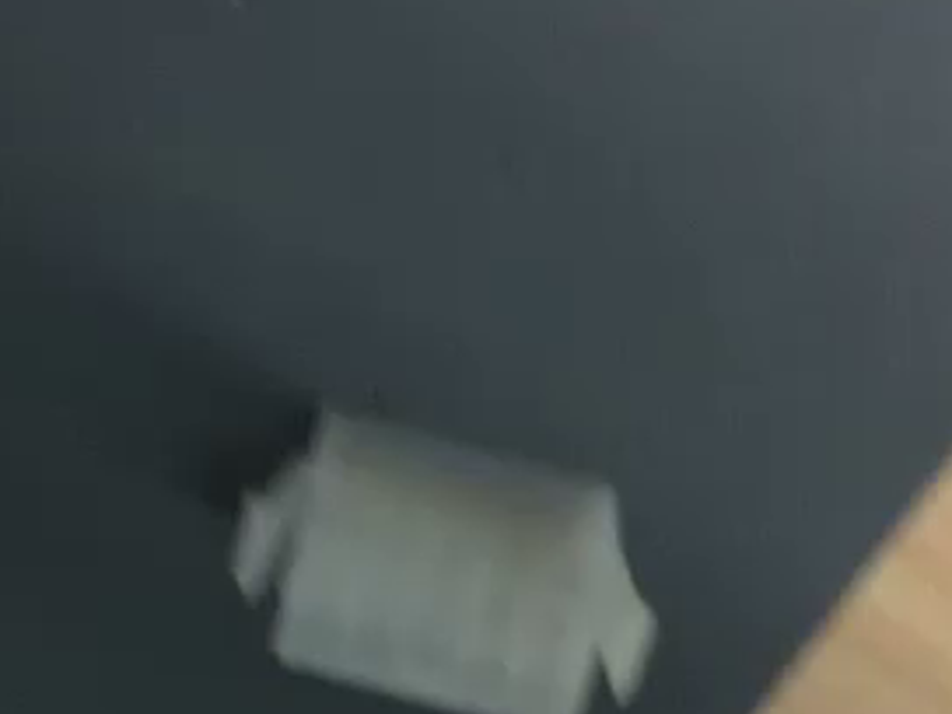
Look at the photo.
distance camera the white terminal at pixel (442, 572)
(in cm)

16.3 cm

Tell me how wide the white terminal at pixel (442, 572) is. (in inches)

1.3 in

